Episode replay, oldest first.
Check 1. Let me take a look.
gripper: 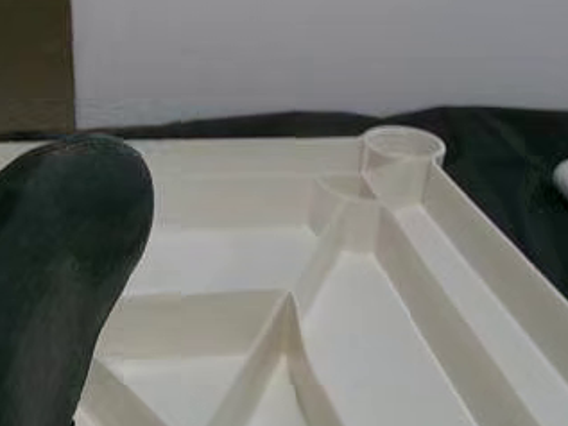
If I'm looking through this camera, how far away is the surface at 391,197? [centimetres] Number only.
43.3

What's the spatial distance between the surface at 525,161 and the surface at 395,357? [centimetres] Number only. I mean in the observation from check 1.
26.3

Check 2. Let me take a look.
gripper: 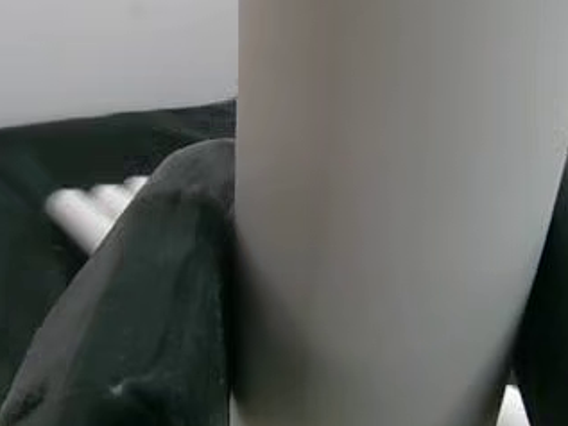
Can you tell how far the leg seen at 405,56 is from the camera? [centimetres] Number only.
5.6

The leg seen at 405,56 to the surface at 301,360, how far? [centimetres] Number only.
3.2

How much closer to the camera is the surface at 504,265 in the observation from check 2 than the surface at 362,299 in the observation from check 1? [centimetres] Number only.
30.3

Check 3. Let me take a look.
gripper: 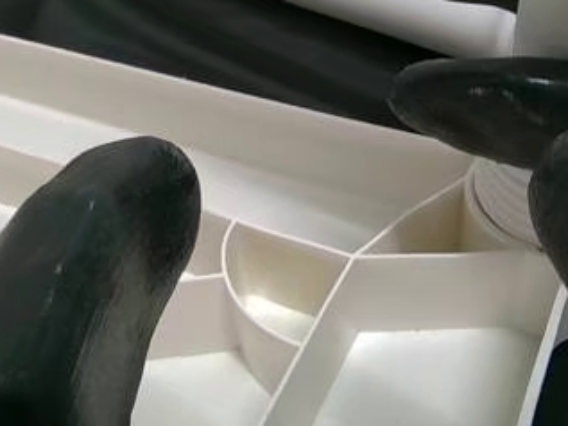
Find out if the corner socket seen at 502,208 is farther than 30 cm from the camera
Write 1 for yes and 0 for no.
0

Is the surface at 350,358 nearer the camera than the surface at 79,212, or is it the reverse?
surface at 79,212

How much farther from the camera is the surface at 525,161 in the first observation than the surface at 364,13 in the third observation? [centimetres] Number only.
20.2

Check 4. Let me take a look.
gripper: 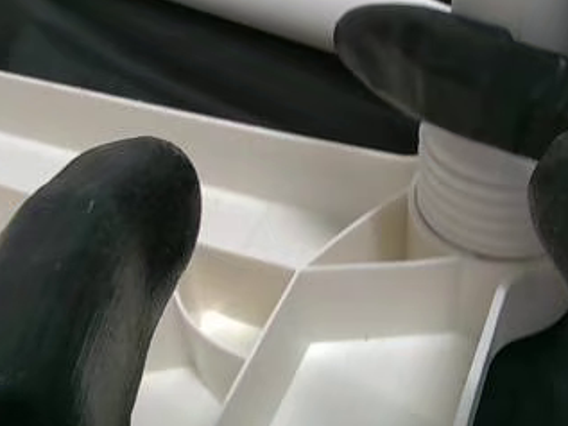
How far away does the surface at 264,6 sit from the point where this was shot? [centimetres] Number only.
33.9

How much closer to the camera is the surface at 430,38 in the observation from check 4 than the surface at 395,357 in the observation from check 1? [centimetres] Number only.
18.2

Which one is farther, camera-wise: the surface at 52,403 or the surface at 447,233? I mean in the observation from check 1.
surface at 447,233

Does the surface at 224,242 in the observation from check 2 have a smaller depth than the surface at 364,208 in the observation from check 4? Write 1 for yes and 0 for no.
1

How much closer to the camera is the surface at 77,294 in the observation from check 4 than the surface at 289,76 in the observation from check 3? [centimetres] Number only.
25.5

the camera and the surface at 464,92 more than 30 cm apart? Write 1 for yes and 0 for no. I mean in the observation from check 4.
0

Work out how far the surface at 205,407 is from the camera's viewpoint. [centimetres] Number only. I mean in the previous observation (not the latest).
20.0

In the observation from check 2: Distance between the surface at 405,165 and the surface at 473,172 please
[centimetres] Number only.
0.6

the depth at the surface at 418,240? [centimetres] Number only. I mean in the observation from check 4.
20.4

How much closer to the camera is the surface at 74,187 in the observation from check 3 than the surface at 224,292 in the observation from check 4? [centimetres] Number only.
14.2

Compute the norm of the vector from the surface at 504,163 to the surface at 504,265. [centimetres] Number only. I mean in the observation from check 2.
1.1

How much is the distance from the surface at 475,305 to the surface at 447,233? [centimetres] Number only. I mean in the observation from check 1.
6.4

